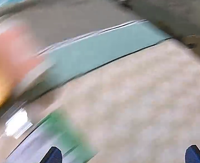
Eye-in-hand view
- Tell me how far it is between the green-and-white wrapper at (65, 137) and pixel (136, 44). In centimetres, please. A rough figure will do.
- Approximately 22 centimetres
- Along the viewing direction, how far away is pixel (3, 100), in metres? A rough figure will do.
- Approximately 0.17 metres
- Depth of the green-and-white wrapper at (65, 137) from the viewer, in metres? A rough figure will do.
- Approximately 0.17 metres
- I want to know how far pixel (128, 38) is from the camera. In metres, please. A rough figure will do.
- Approximately 0.32 metres
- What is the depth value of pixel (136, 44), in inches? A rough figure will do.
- Approximately 12 inches
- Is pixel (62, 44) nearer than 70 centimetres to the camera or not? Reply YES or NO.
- YES
